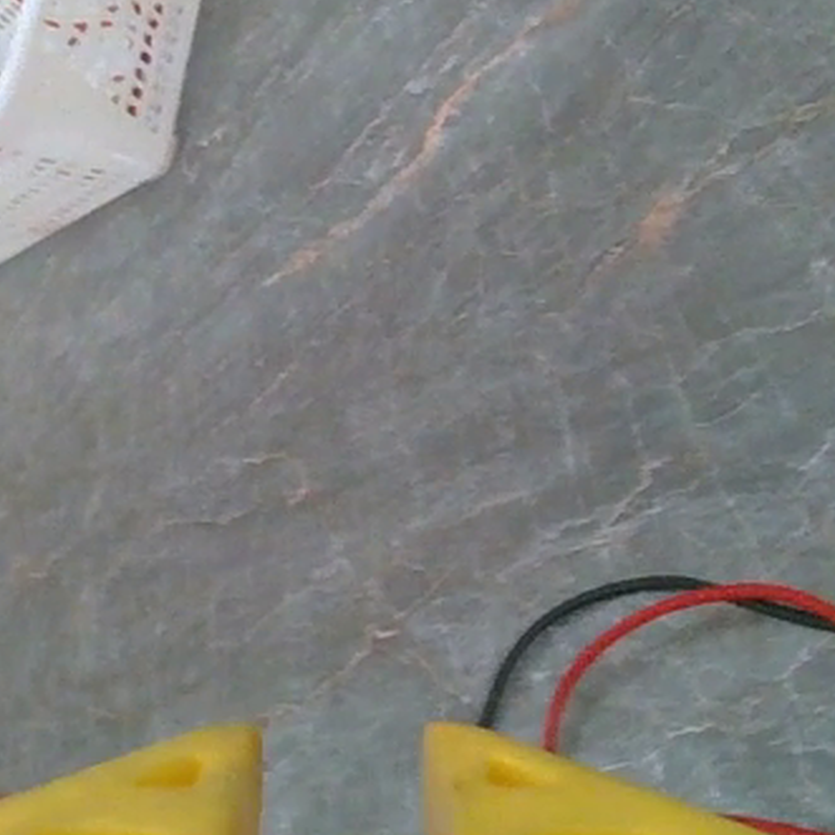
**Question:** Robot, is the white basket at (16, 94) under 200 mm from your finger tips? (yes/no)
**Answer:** no

